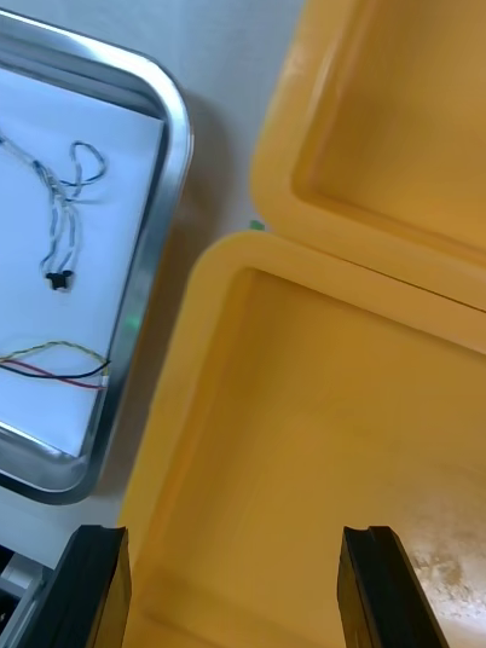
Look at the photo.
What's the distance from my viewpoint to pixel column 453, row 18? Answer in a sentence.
In this image, the depth of pixel column 453, row 18 is roughly 210 millimeters.
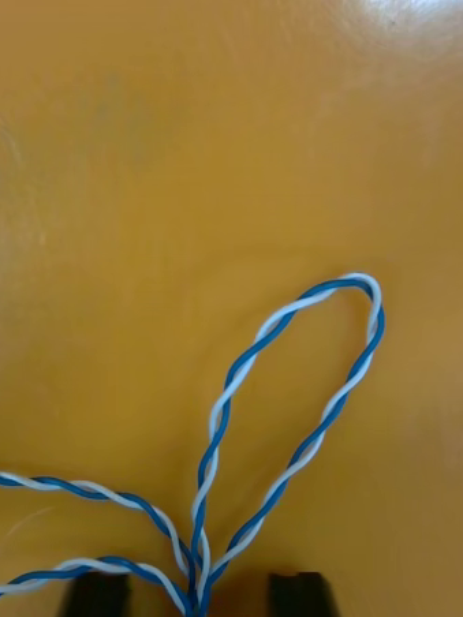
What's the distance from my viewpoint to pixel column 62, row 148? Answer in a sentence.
In this image, the depth of pixel column 62, row 148 is roughly 80 millimeters.
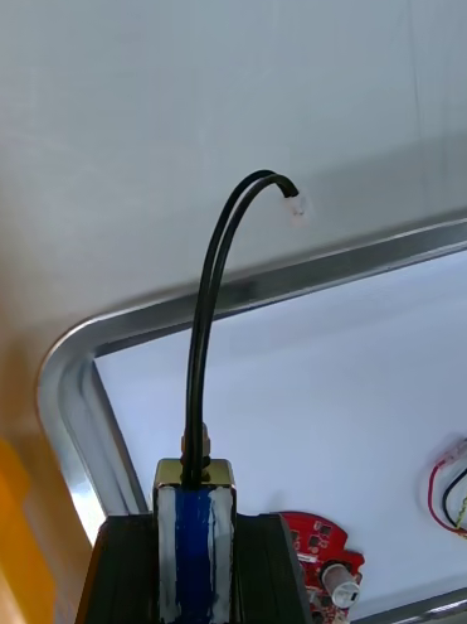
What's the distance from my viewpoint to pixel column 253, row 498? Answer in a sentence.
In this image, the depth of pixel column 253, row 498 is roughly 264 millimeters.
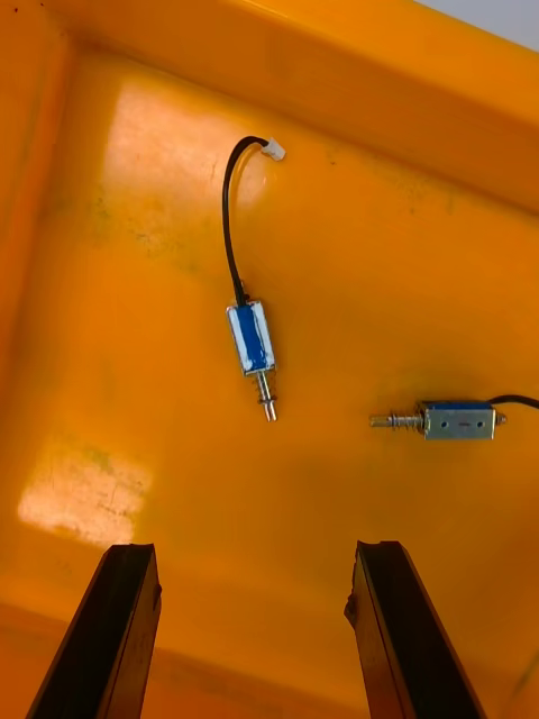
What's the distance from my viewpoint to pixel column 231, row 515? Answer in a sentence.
In this image, the depth of pixel column 231, row 515 is roughly 216 millimeters.
